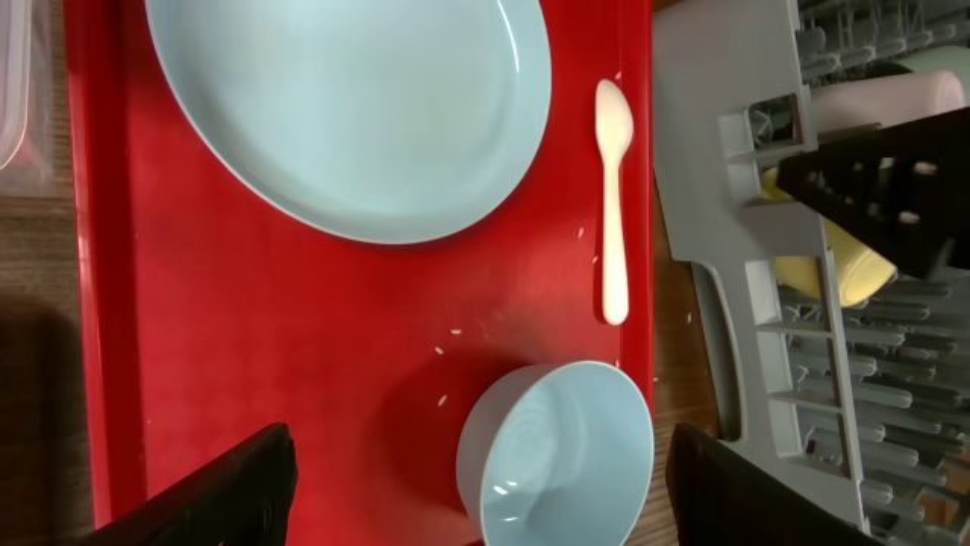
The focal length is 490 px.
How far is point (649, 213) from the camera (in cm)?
32.9
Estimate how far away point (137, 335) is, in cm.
19.1
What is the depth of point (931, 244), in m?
0.211
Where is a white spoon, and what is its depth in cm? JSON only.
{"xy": [614, 116], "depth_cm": 31.4}
